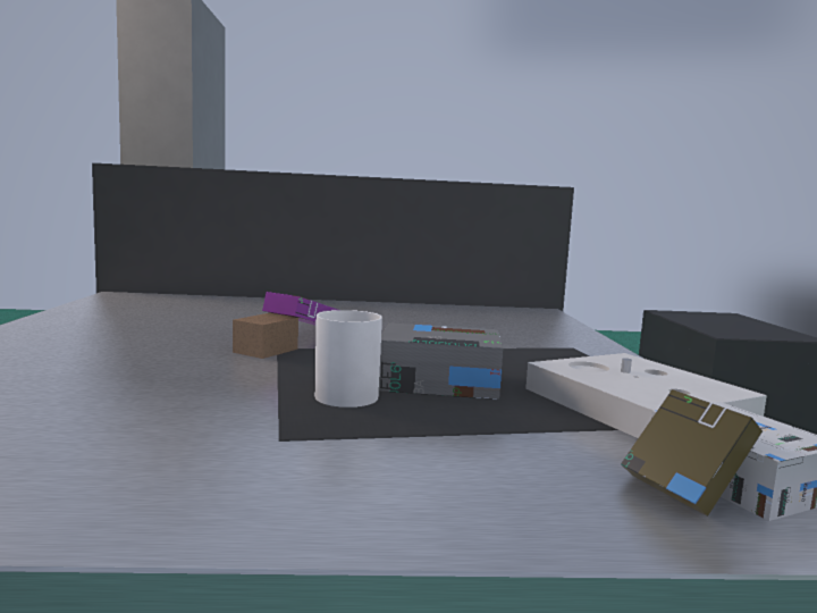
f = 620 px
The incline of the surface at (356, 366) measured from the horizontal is 89°.
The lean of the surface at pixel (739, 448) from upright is 1°.
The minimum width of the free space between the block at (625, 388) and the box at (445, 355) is 3 centimeters.
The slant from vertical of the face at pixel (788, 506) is 0°.
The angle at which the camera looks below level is 9°.
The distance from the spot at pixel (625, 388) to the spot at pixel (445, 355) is 19 centimeters.
